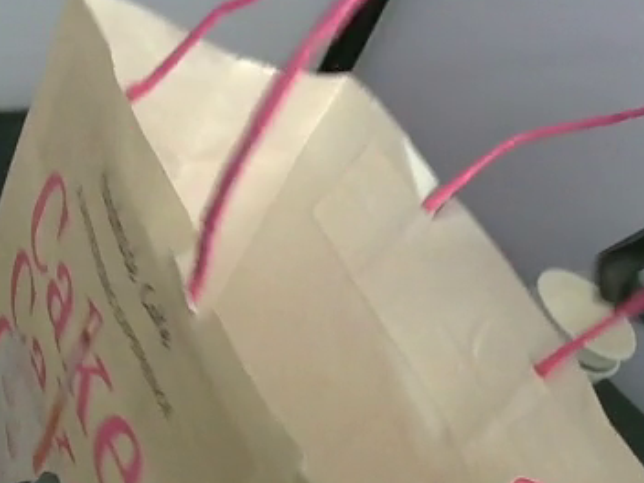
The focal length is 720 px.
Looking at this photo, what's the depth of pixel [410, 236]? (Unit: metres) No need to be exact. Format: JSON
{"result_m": 0.27}
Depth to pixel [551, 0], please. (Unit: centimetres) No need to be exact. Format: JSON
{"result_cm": 73}
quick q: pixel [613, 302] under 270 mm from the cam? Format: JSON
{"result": true}
